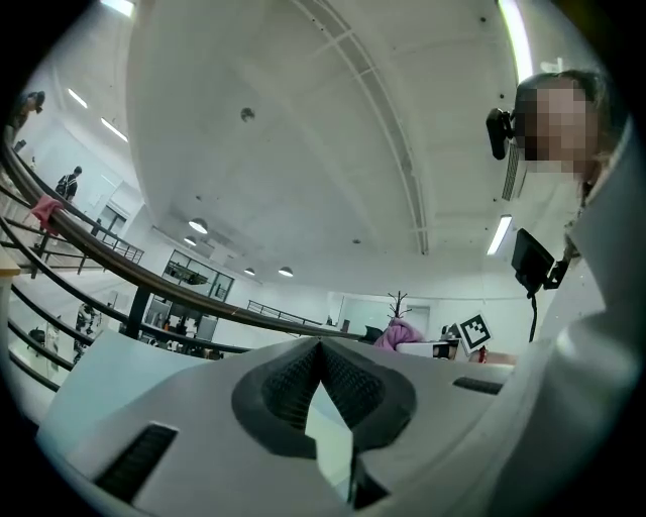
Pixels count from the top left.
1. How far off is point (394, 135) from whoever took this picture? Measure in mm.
~1715 mm
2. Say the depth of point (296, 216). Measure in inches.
~156.6 in
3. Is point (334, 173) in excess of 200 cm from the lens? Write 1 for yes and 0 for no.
1
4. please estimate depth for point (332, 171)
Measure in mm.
~2651 mm
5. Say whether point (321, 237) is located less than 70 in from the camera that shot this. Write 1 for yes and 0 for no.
0
